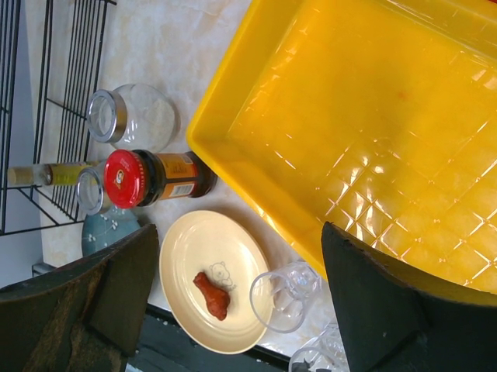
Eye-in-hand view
Suppose someone pokes the red-lidded jar so it slides right in the picture; does it go away from the centre or toward the centre of the frame?
Answer: Toward the centre.
Moving the red-lidded jar away from the photo's centre by pulling: which side is the puller on, left or right?
Answer: Left.
